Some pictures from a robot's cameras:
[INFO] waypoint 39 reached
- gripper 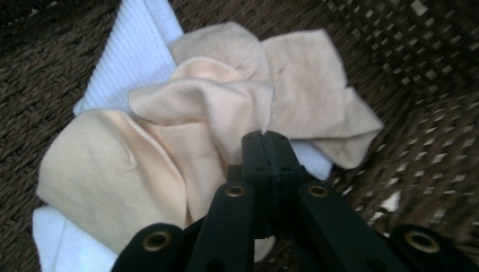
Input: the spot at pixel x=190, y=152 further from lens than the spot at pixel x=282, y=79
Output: no
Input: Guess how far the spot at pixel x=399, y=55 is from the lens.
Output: roughly 0.215 metres
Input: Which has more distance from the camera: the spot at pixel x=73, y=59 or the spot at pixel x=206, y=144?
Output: the spot at pixel x=73, y=59
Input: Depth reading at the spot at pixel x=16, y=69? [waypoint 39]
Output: roughly 0.155 metres
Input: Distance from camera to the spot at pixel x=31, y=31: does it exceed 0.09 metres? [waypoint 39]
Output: yes
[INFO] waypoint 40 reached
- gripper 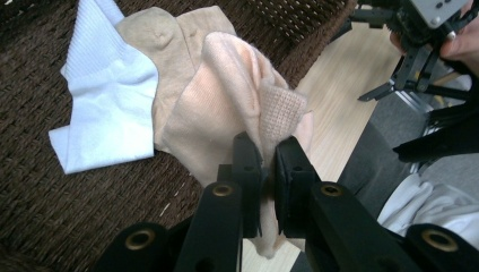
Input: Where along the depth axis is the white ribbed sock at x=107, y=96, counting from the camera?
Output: roughly 0.255 metres
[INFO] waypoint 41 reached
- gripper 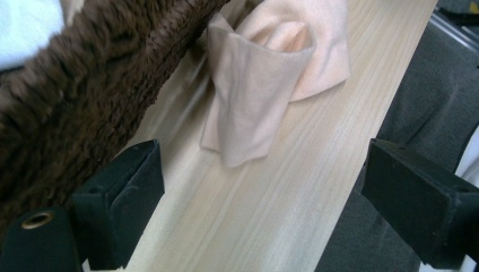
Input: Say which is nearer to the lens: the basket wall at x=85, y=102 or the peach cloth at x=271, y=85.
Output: the basket wall
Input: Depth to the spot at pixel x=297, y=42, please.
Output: roughly 0.174 metres
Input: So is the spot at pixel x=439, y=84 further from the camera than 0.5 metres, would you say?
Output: no
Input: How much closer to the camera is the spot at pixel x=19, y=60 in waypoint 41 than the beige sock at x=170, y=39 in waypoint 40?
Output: 0.121 metres
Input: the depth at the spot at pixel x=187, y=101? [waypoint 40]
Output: roughly 0.114 metres
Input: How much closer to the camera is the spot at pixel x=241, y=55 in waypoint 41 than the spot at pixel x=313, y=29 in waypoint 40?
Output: 0.150 metres
